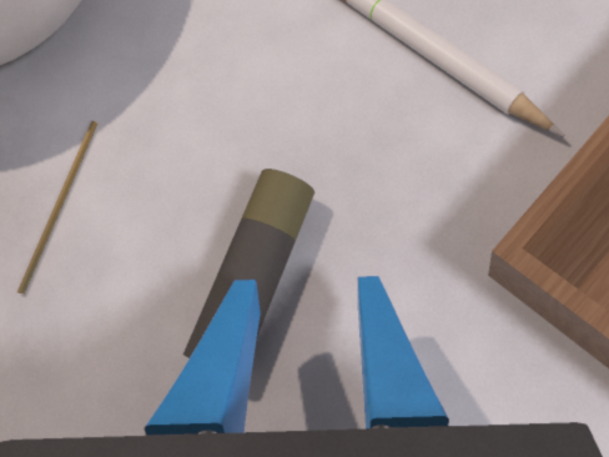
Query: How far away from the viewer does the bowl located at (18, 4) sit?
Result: 21.9 cm.
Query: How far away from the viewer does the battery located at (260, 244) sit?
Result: 19.5 cm.
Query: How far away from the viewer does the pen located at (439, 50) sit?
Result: 21.3 cm.
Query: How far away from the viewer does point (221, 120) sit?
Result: 24.0 cm.
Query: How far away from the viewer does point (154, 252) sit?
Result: 22.8 cm.
